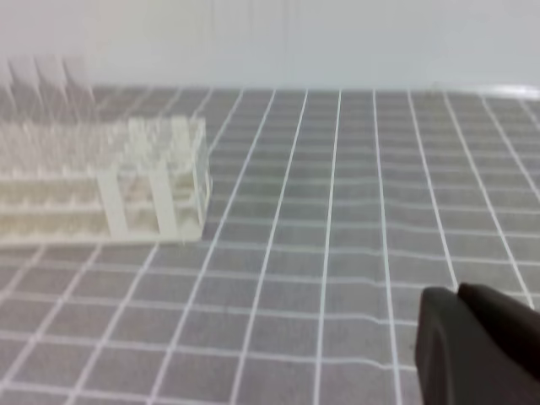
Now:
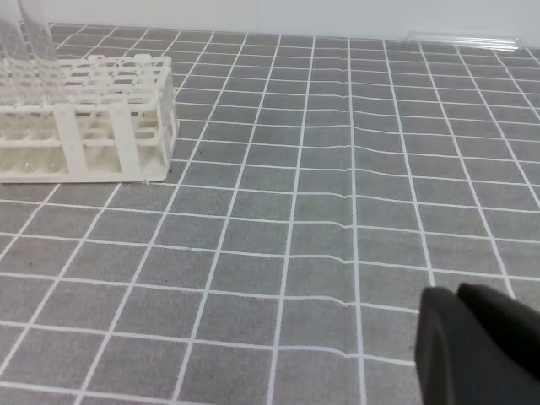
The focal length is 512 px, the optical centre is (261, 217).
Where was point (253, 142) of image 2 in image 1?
[284, 199]
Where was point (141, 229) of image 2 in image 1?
[179, 291]
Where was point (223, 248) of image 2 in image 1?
[259, 309]
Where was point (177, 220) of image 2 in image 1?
[213, 280]
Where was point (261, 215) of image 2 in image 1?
[295, 274]
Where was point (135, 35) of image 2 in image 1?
[168, 96]
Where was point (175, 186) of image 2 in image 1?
[210, 246]
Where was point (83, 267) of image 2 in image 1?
[124, 330]
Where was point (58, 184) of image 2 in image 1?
[100, 246]
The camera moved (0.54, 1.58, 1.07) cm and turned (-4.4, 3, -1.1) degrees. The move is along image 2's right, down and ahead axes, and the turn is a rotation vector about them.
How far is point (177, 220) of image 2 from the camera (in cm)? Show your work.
Match in image 1: (213, 280)
Lens distortion: small
With the camera's turn undone = (213, 280) rotated by (4.4, -3, 1.1) degrees = (185, 239)
Parallax in y = 239 - 220 = 19 px
Pixels from centre = 239 - 217 = 22 px
Depth = (focal length * move down - pixels from centre * move ahead) / parallax = (512 * 1.58 - 22 * 1.07) / 19 = (808.96 - 23.54) / 19 = 785.42 / 19 = 41.3 cm
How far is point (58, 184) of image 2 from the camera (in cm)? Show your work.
Match in image 1: (100, 246)
Lens distortion: small
With the camera's turn undone = (100, 246) rotated by (4.4, -3, 1.1) degrees = (70, 203)
Parallax in y = 203 - 184 = 19 px
Pixels from centre = 203 - 217 = -14 px
Depth = (focal length * move down - pixels from centre * move ahead) / parallax = (512 * 1.58 - (-14) * 1.07) / 19 = (808.96 - (-14.98)) / 19 = 823.94 / 19 = 43.4 cm
